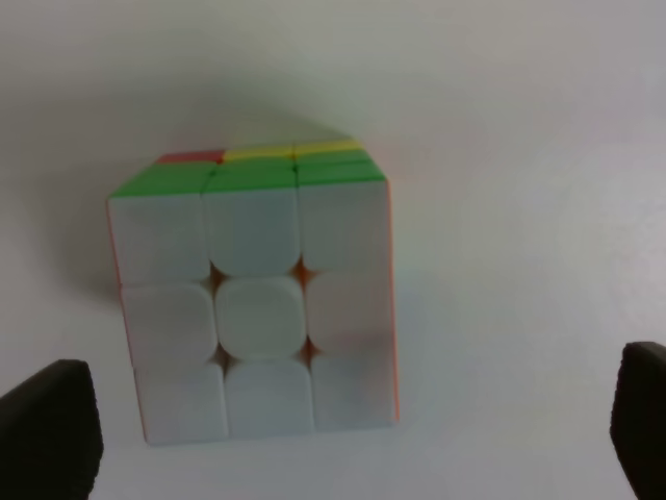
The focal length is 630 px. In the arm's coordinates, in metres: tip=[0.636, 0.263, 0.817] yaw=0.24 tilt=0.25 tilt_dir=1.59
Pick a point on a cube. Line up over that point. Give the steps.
Cube: at (256, 314)
Going straight down, the gripper lands at: (349, 371)
Offset right in the picture ≈ -0.018 m
Offset up in the picture ≈ 0.014 m
Picture right, in the arm's axes = (cos(yaw), sin(yaw)) = (cos(0.24), sin(0.24)) = (0.971, 0.238)
Picture up, in the arm's axes = (-sin(yaw), cos(yaw)) = (-0.238, 0.971)
Move = offset right · picture right + offset up · picture up = -0.018 · (0.971, 0.238) + 0.014 · (-0.238, 0.971) = (-0.021, 0.009) m
New position = tip + move = (0.636, 0.263) + (-0.021, 0.009) = (0.615, 0.272) m
Distance to move = √((-0.021)² + 0.009²) = 0.023 m
Lined up before moving (within 0.02 m)? 0.023 ≥ 0.02, so no
